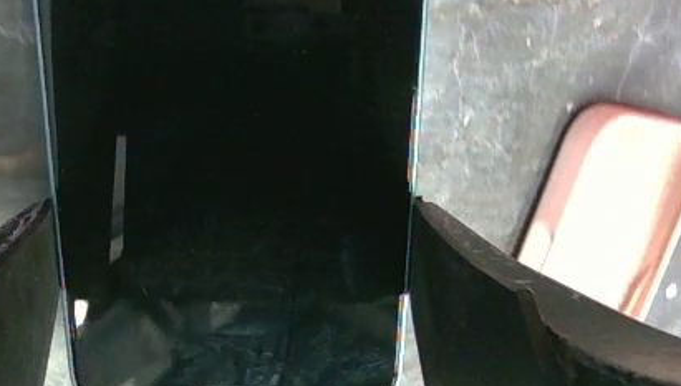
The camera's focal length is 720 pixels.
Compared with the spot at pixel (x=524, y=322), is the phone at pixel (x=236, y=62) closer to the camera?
no
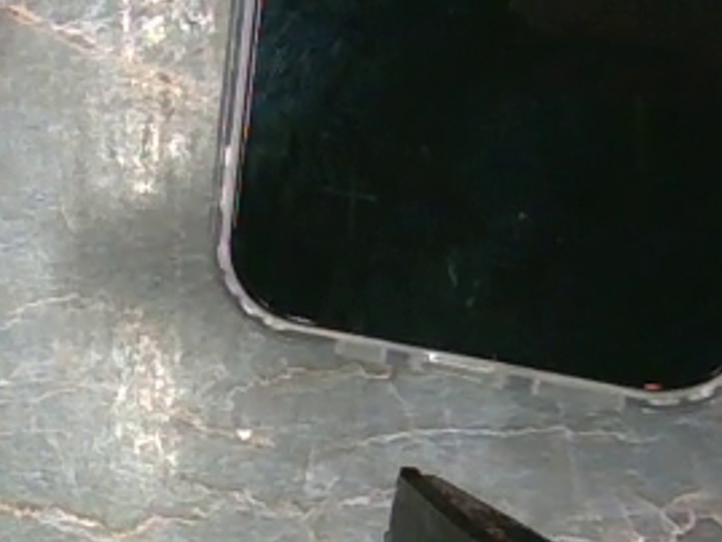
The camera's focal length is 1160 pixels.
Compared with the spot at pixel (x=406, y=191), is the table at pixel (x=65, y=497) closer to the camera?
no
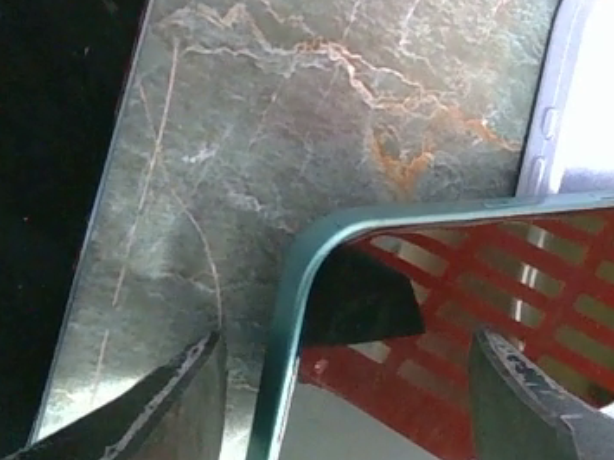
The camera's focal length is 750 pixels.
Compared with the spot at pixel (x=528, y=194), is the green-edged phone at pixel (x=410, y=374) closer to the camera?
yes
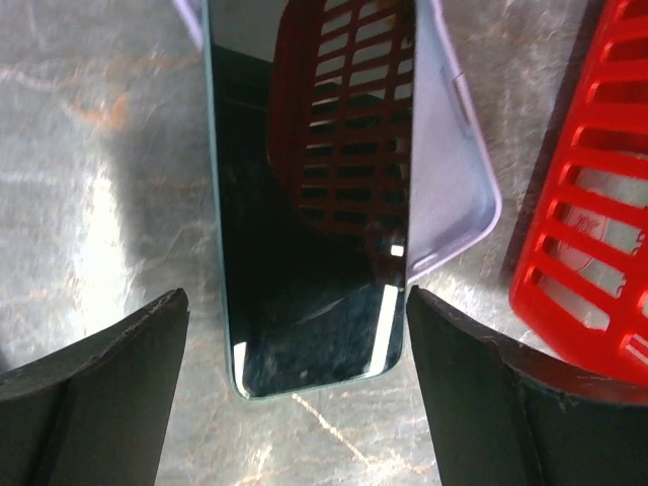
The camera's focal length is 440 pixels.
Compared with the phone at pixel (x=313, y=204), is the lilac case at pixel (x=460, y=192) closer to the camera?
no
